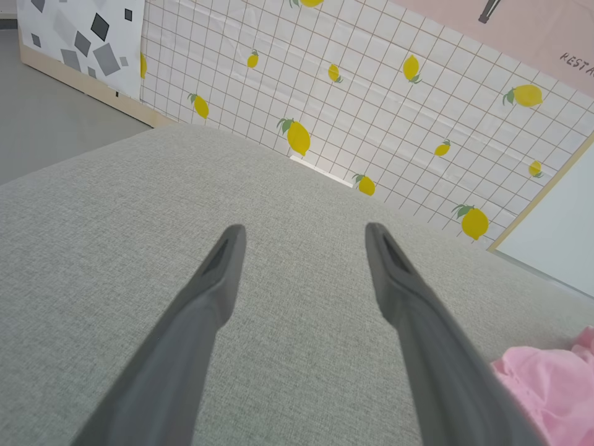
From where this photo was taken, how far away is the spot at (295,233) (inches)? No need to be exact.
12 in
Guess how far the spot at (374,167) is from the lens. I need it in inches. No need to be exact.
36 in
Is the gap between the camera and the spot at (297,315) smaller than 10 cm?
no
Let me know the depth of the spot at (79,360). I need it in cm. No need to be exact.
16 cm
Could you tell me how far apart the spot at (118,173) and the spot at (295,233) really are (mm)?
185 mm
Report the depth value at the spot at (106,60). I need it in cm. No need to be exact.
97 cm
